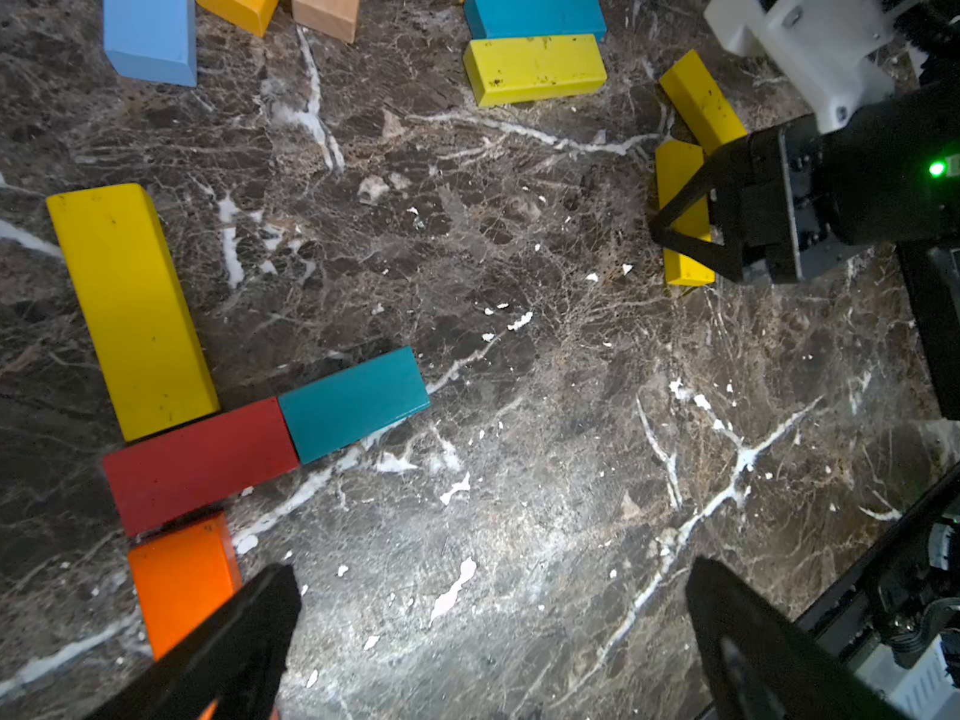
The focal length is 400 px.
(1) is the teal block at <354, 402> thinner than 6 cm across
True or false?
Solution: true
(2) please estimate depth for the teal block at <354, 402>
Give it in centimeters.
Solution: about 17.9 cm
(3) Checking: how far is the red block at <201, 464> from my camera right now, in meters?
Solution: about 0.156 m
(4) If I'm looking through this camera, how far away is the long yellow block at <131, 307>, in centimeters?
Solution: about 15.4 cm
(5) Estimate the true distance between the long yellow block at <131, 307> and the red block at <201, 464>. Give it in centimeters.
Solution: about 6.2 cm
